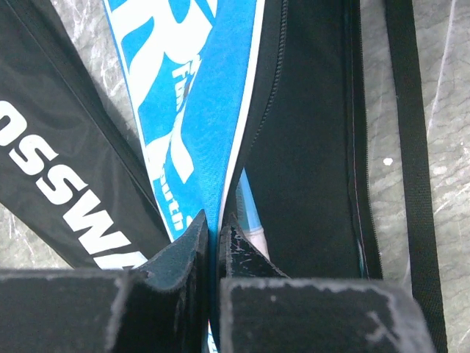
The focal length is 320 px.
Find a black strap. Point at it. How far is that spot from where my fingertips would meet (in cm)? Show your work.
Where the fingertips would meet: at (218, 215), depth: about 14.9 cm
Black strap: at (400, 16), depth: about 24.4 cm
Ahead = object depth - fingertip depth = 24.4 - 14.9 = 9.5 cm
Right of the fingertips: about 13.7 cm
Down from the fingertips: about -14.3 cm
Total distance = sqrt(ahead^2 + right^2 + down^2) = sqrt(9.5^2 + 13.7^2 + (-14.3)^2) = 22.0 cm
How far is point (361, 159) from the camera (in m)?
0.27
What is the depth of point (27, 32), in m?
0.30
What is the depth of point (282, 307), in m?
0.03
